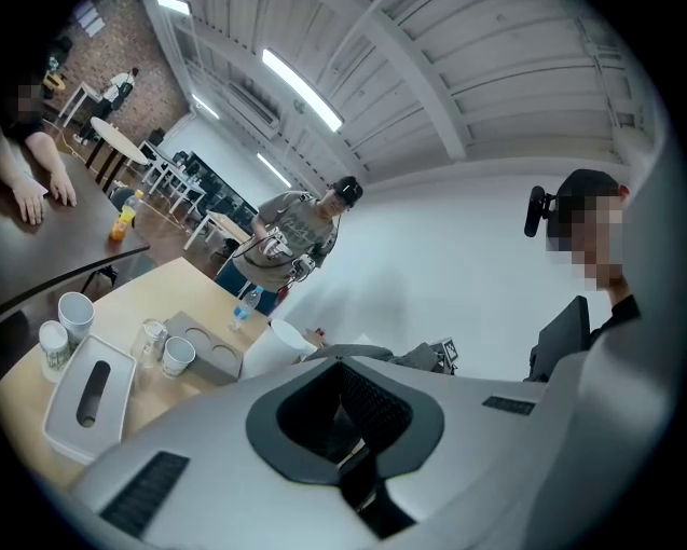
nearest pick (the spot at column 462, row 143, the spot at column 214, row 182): spot at column 462, row 143
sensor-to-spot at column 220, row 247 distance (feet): 9.9
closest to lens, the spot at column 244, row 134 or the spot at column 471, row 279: spot at column 471, row 279
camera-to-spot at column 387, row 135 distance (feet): 5.6
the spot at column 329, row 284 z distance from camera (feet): 5.3
